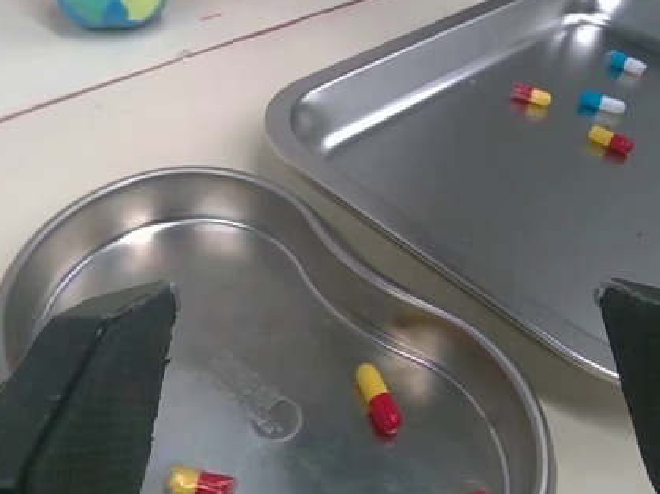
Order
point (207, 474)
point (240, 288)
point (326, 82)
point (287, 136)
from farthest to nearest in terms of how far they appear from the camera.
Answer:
point (326, 82), point (287, 136), point (240, 288), point (207, 474)

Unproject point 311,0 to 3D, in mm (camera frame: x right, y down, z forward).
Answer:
(-12, -161, 404)

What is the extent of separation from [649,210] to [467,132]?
0.090m

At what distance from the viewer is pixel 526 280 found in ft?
0.762

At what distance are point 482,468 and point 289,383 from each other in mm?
63

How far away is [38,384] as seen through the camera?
2.62 inches

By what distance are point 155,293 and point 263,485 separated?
0.320 ft

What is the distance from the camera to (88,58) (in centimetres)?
33.1

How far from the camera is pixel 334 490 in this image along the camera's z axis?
0.557 feet

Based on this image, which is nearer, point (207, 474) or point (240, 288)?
point (207, 474)

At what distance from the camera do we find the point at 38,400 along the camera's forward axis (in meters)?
0.064

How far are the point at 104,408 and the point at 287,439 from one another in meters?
0.115

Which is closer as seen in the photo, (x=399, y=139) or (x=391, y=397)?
(x=391, y=397)

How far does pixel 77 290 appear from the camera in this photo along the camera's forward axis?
0.210 m

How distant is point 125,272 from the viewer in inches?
8.63

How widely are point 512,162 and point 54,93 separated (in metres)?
0.225

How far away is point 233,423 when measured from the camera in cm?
18.3

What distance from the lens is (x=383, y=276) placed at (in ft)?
0.654

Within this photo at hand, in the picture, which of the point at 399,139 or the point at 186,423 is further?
the point at 399,139

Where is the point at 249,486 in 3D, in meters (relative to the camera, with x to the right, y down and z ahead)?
(-0.022, 0.066, 0.170)

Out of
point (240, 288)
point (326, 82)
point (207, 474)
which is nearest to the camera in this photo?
point (207, 474)

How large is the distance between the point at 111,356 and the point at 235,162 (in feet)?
0.673

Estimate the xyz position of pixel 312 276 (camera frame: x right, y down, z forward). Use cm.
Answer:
(-0.6, 1.0, 22.0)
